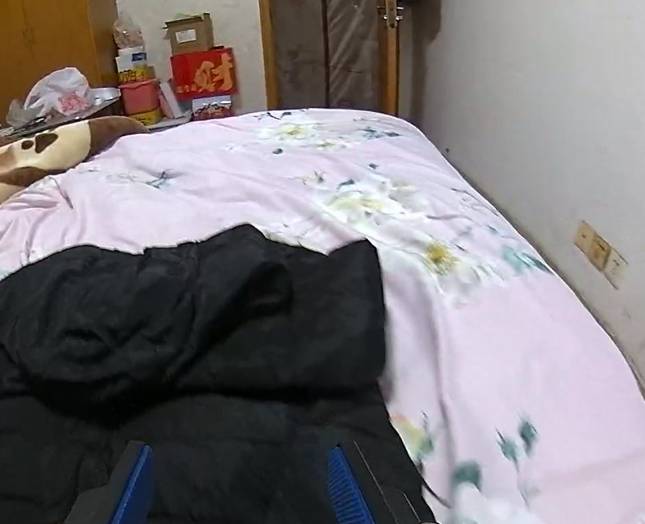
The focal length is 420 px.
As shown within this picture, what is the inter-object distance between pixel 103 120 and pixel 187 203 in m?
0.634

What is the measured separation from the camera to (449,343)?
1.341 ft

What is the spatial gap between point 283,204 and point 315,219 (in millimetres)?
84

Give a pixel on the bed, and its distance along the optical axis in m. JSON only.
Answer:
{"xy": [481, 311], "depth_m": 0.439}

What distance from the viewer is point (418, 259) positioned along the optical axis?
51.9 cm

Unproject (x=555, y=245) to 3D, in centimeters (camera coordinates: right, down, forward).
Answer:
(87.6, -10.2, 141.7)

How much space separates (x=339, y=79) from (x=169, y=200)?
104.25 inches

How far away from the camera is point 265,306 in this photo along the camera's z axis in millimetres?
378

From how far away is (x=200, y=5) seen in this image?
2.362m

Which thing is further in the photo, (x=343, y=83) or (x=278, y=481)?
(x=343, y=83)

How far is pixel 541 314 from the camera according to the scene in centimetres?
43.0

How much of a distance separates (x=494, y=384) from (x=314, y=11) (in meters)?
3.063

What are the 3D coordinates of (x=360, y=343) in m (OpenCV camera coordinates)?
(0.034, 0.070, 0.368)

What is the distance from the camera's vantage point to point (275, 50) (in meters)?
2.733

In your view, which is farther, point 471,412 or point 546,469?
point 471,412

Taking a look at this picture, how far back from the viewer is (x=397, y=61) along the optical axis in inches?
81.18

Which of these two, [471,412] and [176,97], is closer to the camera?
[471,412]

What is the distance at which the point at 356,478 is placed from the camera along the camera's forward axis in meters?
0.089
